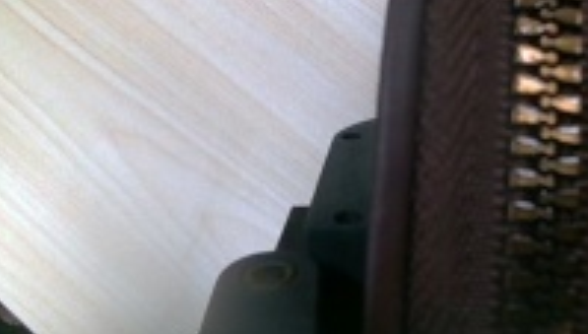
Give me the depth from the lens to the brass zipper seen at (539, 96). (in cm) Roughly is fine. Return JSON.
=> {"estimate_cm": 6}
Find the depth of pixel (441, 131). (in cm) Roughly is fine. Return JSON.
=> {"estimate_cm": 6}
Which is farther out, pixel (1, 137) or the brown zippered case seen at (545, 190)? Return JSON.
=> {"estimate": "pixel (1, 137)"}
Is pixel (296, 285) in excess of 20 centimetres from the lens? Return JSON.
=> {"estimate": false}
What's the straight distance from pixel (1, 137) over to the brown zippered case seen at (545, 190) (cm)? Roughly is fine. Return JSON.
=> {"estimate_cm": 21}
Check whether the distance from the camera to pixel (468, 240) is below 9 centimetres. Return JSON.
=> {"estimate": true}
